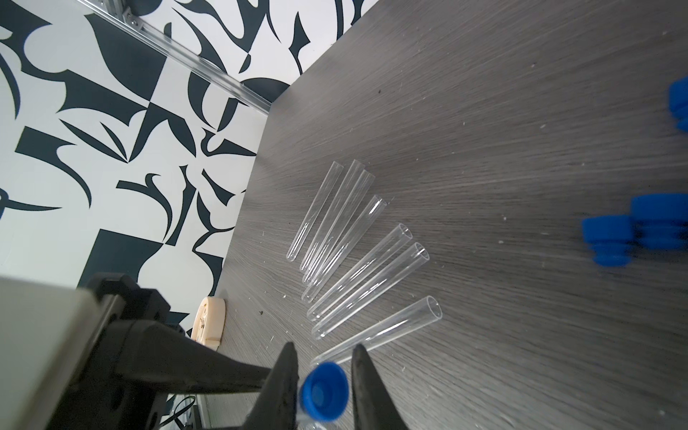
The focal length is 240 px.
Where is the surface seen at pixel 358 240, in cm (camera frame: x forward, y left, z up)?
(25.3, -2.7, -2.4)

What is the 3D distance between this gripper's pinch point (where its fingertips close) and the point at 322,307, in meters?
0.177

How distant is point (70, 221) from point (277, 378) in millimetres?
722

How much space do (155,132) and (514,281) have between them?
768 millimetres

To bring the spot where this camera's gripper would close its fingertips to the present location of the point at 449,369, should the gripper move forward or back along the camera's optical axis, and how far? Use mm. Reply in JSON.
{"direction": "forward", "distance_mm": 58}

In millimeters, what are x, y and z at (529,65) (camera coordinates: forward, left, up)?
(168, -138, 99)

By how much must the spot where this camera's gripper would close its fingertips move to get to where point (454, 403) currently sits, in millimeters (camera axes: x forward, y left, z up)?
(51, -74, -55)

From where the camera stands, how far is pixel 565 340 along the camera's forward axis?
0.382 feet

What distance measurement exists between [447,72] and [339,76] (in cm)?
23.4

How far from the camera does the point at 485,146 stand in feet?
0.577

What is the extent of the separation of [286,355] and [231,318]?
0.476 meters

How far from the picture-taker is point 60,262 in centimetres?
52.3

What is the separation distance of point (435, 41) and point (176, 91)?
0.662 metres

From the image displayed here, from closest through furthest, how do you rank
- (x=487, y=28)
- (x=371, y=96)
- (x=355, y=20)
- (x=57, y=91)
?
(x=487, y=28) → (x=371, y=96) → (x=355, y=20) → (x=57, y=91)

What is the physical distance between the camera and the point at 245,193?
0.718 metres

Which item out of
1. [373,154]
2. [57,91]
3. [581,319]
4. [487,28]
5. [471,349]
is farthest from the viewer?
[57,91]

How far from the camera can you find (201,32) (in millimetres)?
570

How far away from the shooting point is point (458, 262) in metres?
0.167

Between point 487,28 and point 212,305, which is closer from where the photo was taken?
point 487,28

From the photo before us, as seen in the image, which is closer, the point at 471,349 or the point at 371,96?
the point at 471,349

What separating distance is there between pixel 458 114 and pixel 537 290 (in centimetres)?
13.8

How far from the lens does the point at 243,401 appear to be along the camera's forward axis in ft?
1.102

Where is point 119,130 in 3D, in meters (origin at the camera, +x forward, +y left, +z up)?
(0.571, 0.506, 0.191)

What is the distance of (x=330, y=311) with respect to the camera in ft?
0.839

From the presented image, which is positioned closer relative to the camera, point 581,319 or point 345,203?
point 581,319

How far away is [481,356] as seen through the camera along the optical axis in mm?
142

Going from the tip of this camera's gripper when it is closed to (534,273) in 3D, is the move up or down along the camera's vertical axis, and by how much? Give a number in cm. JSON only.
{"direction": "up", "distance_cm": 2.1}
